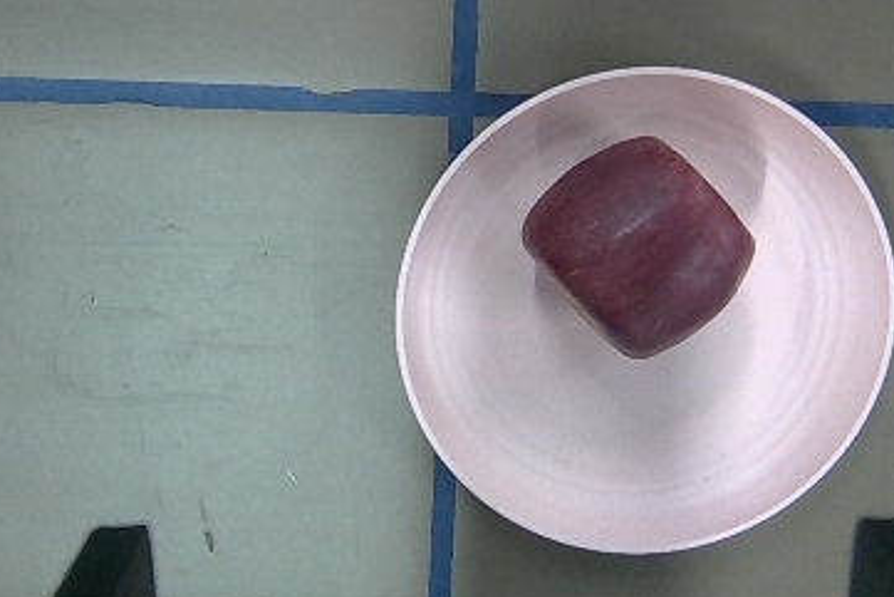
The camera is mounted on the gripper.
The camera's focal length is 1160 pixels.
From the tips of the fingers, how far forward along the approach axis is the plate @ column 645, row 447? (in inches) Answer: 12.6 in
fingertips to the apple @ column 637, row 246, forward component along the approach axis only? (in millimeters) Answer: 252 mm
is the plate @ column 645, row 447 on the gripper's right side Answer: yes
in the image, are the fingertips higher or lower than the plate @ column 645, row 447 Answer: lower
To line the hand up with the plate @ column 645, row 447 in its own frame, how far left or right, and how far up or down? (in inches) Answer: right 3.1 in, down 4.1 in
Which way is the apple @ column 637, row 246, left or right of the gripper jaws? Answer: right
